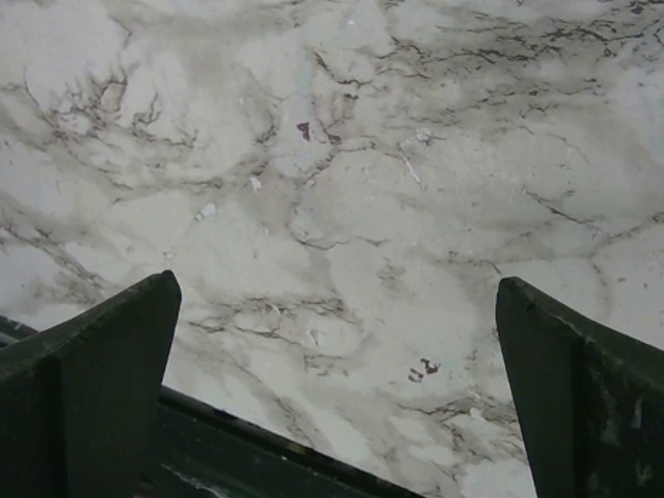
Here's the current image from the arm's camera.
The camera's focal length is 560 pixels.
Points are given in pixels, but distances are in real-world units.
Q: distance between the point at (459,494) and the point at (564,347)? Answer: 25.3 centimeters
Tell me the distance from the viewpoint to the point at (564,347). Answer: 9.8 centimeters
Under 50 centimeters from the camera, the point at (190,70)? Answer: yes
